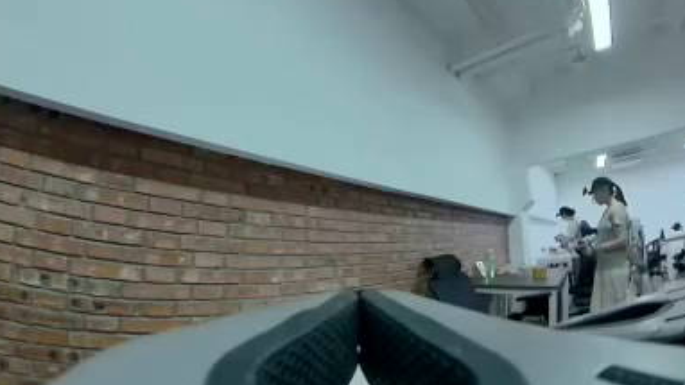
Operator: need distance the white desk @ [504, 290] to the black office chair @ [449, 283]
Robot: ~60.8 centimeters
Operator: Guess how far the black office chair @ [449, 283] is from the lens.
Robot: ~164.7 centimeters
